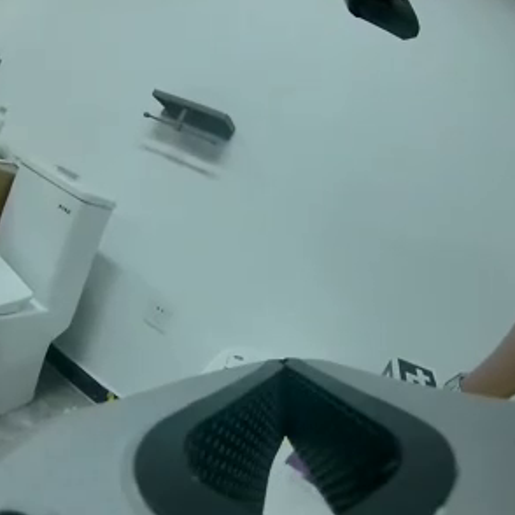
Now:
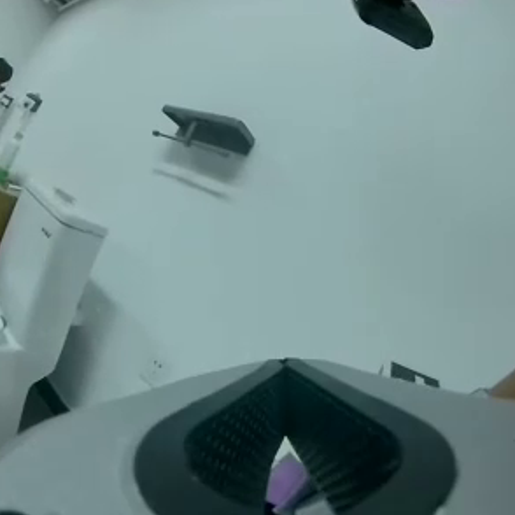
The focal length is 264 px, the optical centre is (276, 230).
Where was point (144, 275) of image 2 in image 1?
[142, 239]
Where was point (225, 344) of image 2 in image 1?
[216, 289]
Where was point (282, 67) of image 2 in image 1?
[260, 61]
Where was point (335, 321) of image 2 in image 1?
[297, 270]
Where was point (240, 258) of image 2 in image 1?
[226, 224]
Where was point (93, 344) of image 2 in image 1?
[97, 301]
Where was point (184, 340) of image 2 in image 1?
[182, 289]
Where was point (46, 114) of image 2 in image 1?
[7, 74]
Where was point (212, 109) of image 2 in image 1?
[201, 100]
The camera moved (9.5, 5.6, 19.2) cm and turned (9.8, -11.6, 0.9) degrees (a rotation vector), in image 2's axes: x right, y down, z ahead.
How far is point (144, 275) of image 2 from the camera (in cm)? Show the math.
Same point in image 1: (142, 239)
Lens distortion: too large to triangulate
Depth ≈ 68.4 cm
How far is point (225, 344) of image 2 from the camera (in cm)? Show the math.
Same point in image 1: (216, 289)
Lens distortion: too large to triangulate
Depth ≈ 56.7 cm
